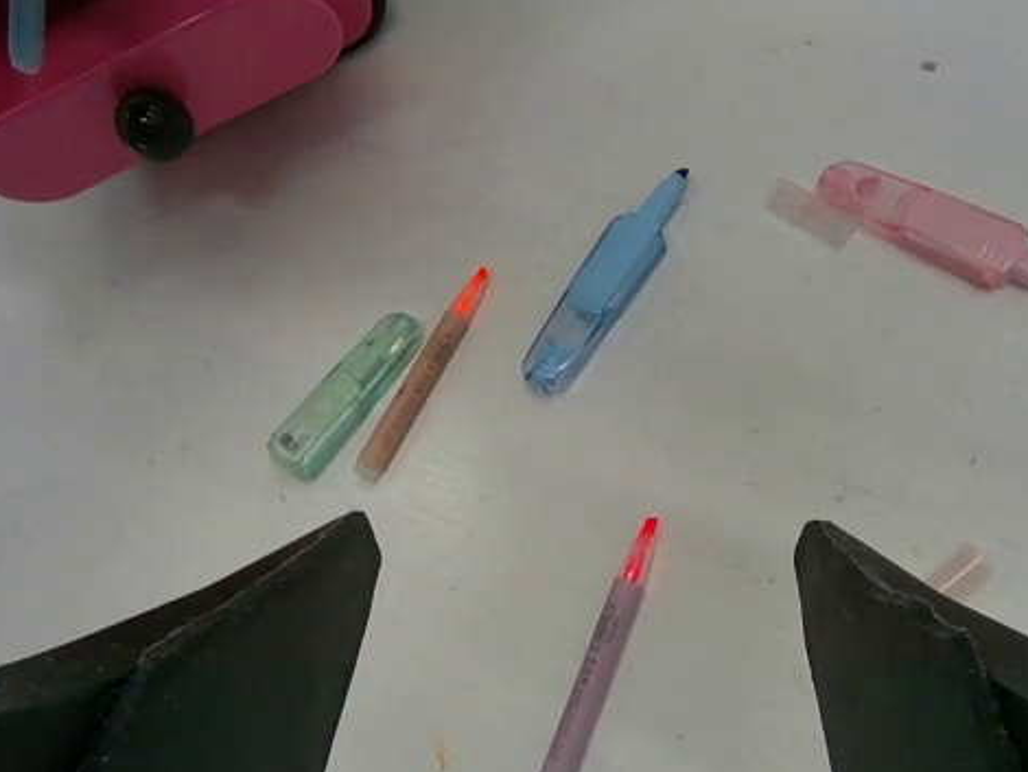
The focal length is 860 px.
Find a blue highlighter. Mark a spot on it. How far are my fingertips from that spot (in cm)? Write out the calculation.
Where the fingertips would meet: pixel (583, 541), depth: about 14.9 cm
Blue highlighter: pixel (598, 298), depth: about 35.2 cm
Forward = object depth - fingertip depth = 35.2 - 14.9 = 20.3 cm
Right of the fingertips: about -0.3 cm
Down from the fingertips: about -7.7 cm
Straight-line distance = sqrt(forward^2 + right^2 + down^2) = sqrt(20.3^2 + (-0.3)^2 + (-7.7)^2) = 21.7 cm
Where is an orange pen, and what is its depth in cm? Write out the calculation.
Position in the image: (423, 372)
Edge pixels: (363, 478), (487, 267)
Span in the image = sqrt((487 - 363)^2 + (478 - 267)^2) = 245 px
Actual span: about 10.8 cm
Depth = focal length * actual span / span in the image = 860 * 10.8 / 245 = 37.9 cm
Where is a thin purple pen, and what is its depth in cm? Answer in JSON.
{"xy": [593, 663], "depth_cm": 30.1}
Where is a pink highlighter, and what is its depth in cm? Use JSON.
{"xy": [937, 226], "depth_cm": 32.4}
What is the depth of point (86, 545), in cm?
39.5
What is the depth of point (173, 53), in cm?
35.0
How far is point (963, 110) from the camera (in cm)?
35.2
